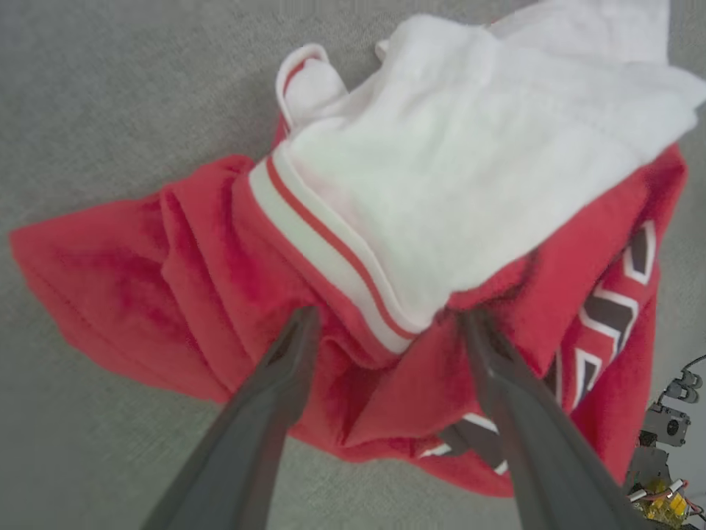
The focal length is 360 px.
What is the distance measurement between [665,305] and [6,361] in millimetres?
343

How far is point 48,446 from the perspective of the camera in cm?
14.6

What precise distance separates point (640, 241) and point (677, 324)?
0.168 m

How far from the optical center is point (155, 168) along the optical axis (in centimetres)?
15.0

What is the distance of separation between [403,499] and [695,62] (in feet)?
1.115

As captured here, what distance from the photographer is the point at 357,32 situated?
163 mm

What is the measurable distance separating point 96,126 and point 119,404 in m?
0.109

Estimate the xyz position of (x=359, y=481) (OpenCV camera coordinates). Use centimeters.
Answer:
(0.3, 10.3, 17.4)

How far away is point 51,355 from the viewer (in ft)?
0.476

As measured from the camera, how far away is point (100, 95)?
147mm

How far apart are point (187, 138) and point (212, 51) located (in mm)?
39

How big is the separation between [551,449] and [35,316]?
0.575ft

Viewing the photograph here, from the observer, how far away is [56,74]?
0.474 ft

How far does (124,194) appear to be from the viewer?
0.148 metres

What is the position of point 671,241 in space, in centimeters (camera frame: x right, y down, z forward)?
(21.0, -1.5, 21.1)

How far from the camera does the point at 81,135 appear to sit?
0.478 feet

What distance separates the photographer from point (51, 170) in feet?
0.473

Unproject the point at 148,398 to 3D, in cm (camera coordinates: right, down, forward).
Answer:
(-8.0, 5.3, 15.1)
